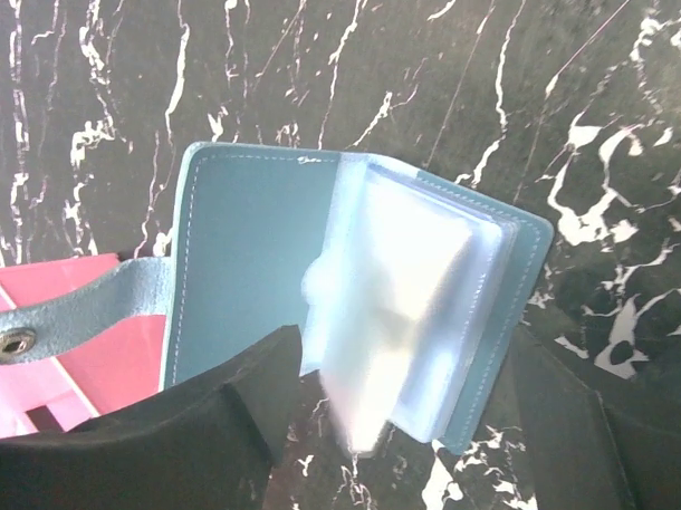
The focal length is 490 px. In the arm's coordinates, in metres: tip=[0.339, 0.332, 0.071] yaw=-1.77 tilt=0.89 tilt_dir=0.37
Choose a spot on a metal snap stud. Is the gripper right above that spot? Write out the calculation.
Metal snap stud: pixel (11, 343)
Spot straight below the gripper: (432, 311)
Gap right in the image ≈ -0.064 m
Gap up in the image ≈ 0.004 m
Image right, in the arm's axes = (cos(yaw), sin(yaw)) = (cos(-1.77), sin(-1.77)) = (-0.198, -0.980)
Image up, in the arm's axes = (-sin(yaw), cos(yaw)) = (0.980, -0.198)
Move = gap right · image right + gap up · image up = -0.064 · (-0.198, -0.980) + 0.004 · (0.980, -0.198) = (0.017, 0.062) m
Goal = tip + move = (0.339, 0.332) + (0.017, 0.062) = (0.356, 0.394) m
Distance to move = √(0.017² + 0.062²) = 0.064 m
Lined up (within 0.02 m)? 0.064 ≥ 0.02, so no
